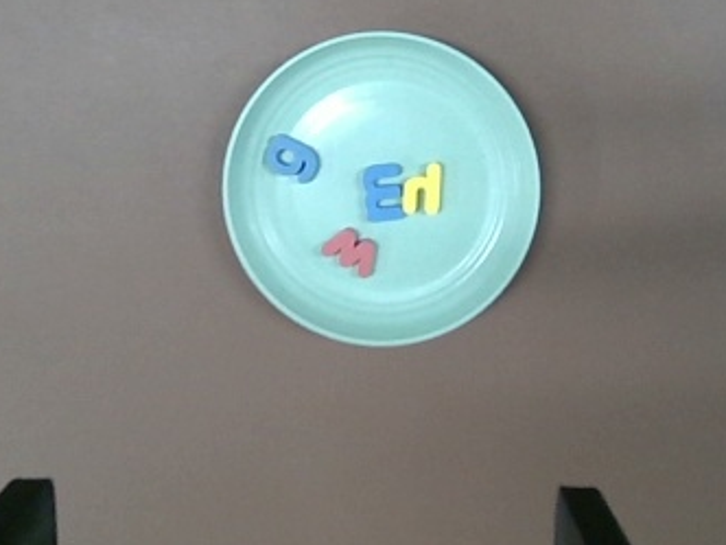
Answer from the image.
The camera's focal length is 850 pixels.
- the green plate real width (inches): 7.8
